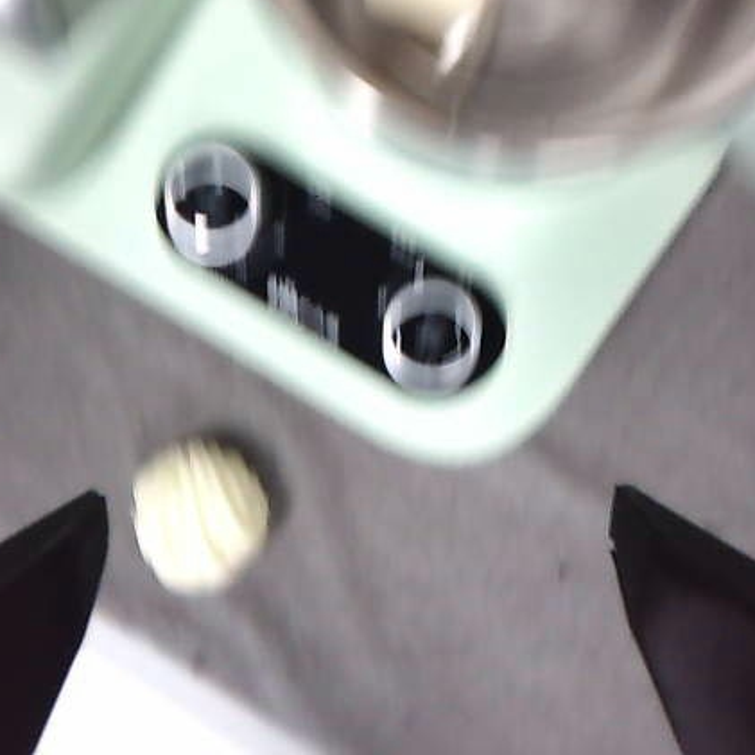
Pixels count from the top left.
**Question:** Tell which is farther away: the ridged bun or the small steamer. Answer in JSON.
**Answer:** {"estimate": "ridged bun"}

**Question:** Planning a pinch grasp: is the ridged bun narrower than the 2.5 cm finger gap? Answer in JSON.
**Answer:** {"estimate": false}

